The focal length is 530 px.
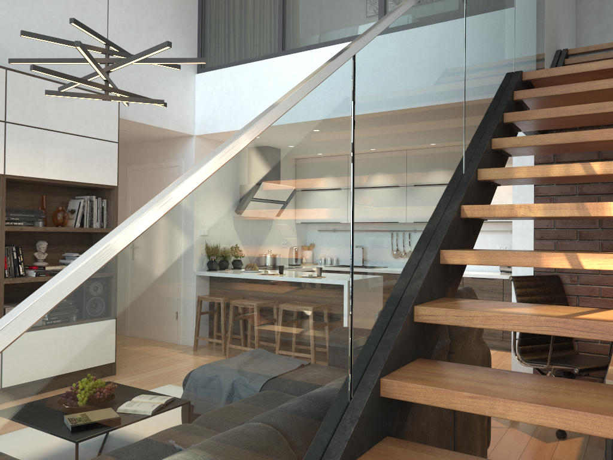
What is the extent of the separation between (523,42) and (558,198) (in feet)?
4.07

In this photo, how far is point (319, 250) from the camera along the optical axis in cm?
128

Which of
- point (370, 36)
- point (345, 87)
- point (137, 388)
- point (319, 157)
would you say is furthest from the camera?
point (370, 36)

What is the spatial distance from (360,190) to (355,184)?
0.11 ft

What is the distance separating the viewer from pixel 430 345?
5.97 ft

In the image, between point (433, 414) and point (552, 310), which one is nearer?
point (552, 310)

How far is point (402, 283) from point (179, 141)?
16.2 feet

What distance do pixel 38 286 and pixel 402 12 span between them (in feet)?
13.0

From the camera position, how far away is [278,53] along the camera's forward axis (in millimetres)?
5476

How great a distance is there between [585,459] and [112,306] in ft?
10.4

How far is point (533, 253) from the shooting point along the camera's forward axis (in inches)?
68.5

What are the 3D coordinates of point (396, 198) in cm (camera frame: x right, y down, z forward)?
(29, -10, 168)

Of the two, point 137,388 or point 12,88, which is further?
point 12,88

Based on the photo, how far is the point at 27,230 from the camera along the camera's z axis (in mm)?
4084

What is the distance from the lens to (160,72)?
563 cm

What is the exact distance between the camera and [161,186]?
20.8ft

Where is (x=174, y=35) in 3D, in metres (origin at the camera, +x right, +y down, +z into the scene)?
(-1.44, -2.12, 5.79)

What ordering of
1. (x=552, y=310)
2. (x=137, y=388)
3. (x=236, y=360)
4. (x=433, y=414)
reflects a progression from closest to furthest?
1. (x=137, y=388)
2. (x=236, y=360)
3. (x=552, y=310)
4. (x=433, y=414)

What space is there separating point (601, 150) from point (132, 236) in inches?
96.4

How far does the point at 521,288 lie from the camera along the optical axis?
379 centimetres

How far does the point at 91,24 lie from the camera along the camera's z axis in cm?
493

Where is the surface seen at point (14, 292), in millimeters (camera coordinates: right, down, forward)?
(-2371, 508, 4314)

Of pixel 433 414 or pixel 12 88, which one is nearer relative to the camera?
pixel 433 414
